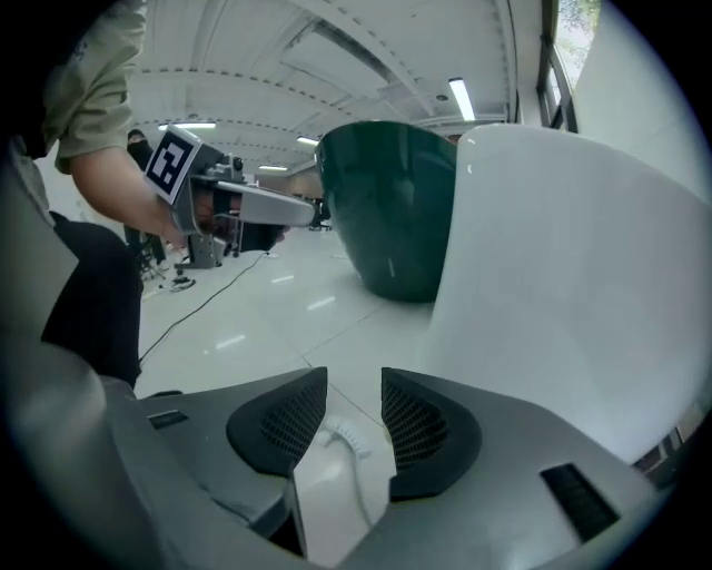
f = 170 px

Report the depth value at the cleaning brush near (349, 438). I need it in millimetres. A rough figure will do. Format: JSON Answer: {"estimate_mm": 289}
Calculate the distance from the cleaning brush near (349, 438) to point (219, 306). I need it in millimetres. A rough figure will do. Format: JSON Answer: {"estimate_mm": 963}
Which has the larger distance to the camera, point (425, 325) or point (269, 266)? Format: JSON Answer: {"estimate": "point (269, 266)"}
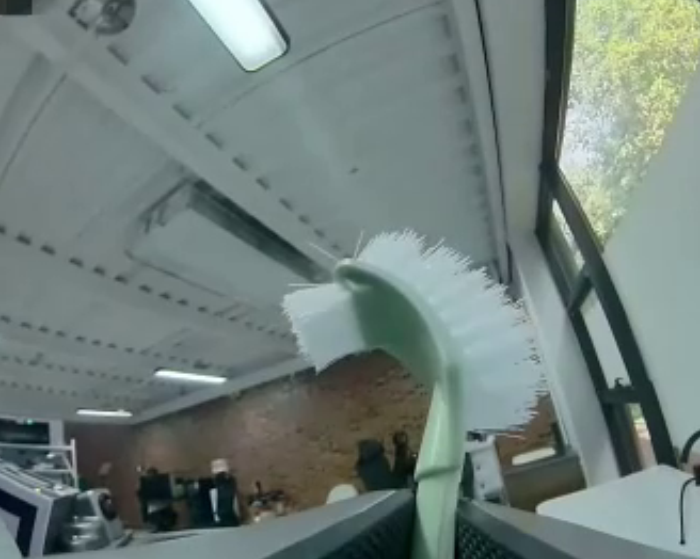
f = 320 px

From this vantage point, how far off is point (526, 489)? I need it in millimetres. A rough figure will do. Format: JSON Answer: {"estimate_mm": 1758}
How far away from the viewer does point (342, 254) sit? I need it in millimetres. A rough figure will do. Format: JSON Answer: {"estimate_mm": 4095}
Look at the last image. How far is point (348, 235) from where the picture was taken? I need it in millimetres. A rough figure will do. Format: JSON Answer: {"estimate_mm": 3775}
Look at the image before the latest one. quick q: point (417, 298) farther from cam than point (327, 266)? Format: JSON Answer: {"estimate": false}
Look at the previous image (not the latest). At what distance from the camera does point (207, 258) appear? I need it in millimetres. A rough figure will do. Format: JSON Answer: {"estimate_mm": 1519}
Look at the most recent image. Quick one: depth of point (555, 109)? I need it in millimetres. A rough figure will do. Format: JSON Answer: {"estimate_mm": 1917}
